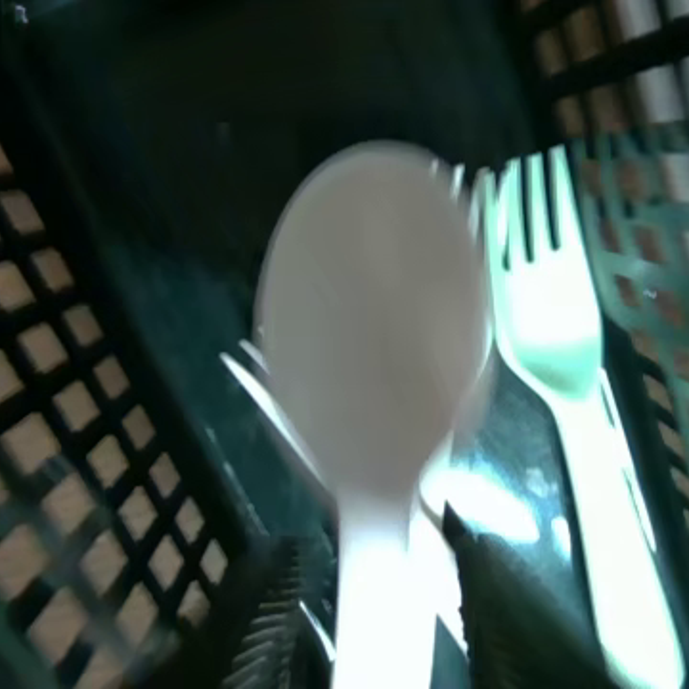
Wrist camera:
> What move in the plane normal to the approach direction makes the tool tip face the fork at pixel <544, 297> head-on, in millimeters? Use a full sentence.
In its own frame, the gripper should go toward the fork at pixel <544, 297> by 40 millimetres right and 20 millimetres up.
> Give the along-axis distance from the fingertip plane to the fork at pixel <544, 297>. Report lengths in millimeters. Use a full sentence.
Projected onto the approach axis, the distance from the fingertips to the fork at pixel <544, 297> comes to 61 millimetres.
